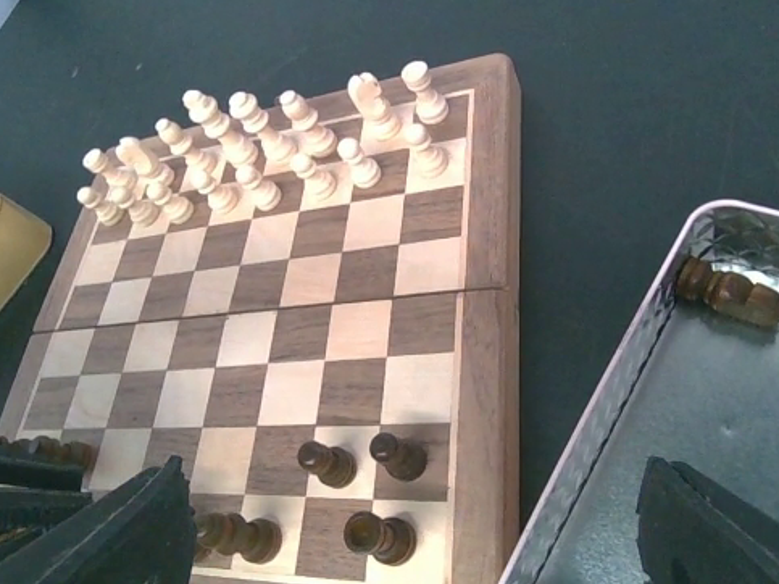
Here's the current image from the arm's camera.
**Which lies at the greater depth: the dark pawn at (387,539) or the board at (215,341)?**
The board is farther.

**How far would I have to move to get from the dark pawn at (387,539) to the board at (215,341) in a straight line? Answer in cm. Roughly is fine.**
Roughly 14 cm in a straight line.

